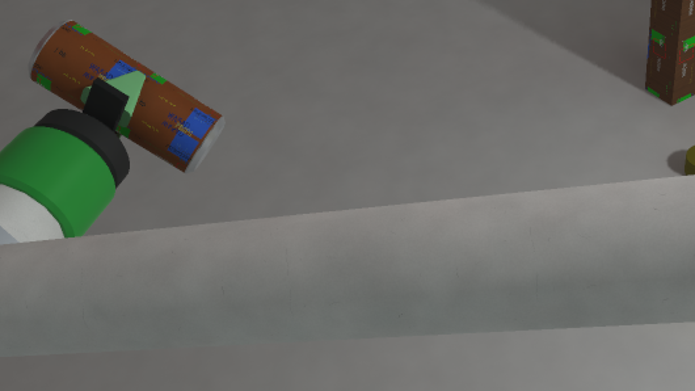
(1) what is distance between the can at (158, 101) and pixel (590, 180)
A: 75.2 inches
B: 39.1 inches
C: 20.3 inches
Solution: C
(2) what is distance between pixel (171, 286) and pixel (637, 162)
A: 12.3 inches
B: 26.2 inches
Solution: B
(3) what is distance between pixel (568, 332) and pixel (675, 89)
A: 15.6 inches
B: 9.9 inches
Solution: A
(4) what is distance between pixel (180, 57) and pixel (380, 104)
A: 33.3 inches
B: 16.2 inches
C: 68.5 inches
Solution: B
(5) How far from the camera would you say the can at (158, 101) is?
A: 34.0 inches
B: 14.0 inches
C: 9.0 inches
D: 21.8 inches
Solution: D
(6) what is distance of pixel (590, 180) to the camera
A: 33.1 inches
B: 173.2 inches
C: 99.8 inches
D: 57.5 inches
Solution: A
(7) Depth reading at pixel (171, 286)?
A: 25.3 inches
B: 13.6 inches
C: 47.3 inches
D: 88.5 inches
Solution: B
